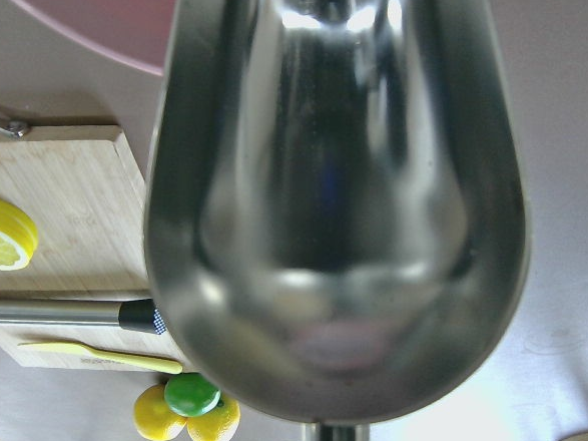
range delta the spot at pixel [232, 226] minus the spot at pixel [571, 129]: -138 mm.
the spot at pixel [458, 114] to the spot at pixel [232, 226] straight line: 75 mm.
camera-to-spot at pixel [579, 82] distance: 252 mm.
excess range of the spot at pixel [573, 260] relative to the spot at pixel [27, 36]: 107 mm.
